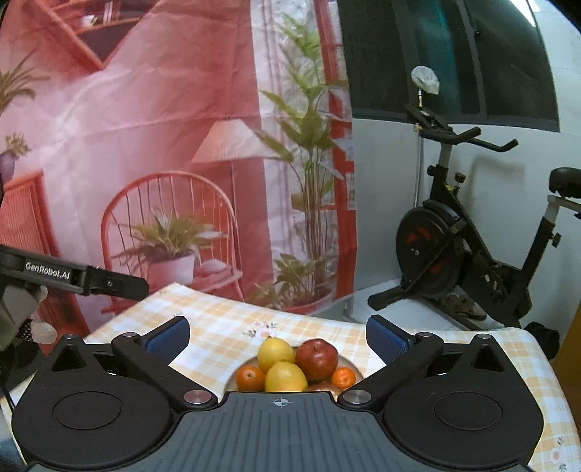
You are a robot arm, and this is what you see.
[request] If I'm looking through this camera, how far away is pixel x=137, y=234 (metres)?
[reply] 0.673 metres
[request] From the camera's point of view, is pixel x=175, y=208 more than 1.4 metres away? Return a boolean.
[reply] false
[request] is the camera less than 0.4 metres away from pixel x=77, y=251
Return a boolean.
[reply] false
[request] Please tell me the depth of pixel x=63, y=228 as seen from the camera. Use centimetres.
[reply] 55.5 centimetres
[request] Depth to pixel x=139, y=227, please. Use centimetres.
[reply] 67.2 centimetres
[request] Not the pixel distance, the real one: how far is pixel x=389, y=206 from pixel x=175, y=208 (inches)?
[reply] 46.6 inches
